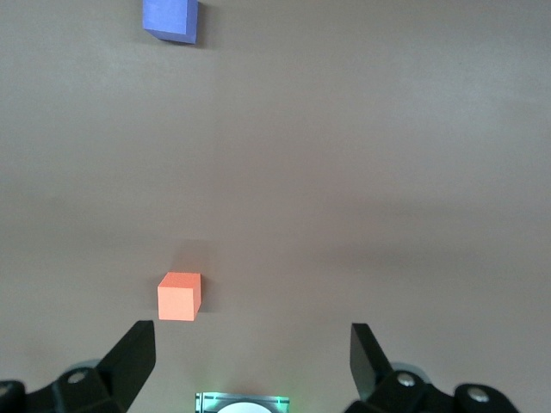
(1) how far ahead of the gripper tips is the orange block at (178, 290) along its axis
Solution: 15.1 inches
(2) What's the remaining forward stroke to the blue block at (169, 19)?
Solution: 12.7 inches
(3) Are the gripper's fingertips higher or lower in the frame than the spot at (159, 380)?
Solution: higher
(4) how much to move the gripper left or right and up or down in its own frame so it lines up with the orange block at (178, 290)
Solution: 6.0 inches left, then 4.9 inches down
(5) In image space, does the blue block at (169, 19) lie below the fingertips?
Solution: no
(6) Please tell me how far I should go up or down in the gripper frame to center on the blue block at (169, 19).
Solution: 11.1 inches up
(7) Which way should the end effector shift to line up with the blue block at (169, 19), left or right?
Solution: left
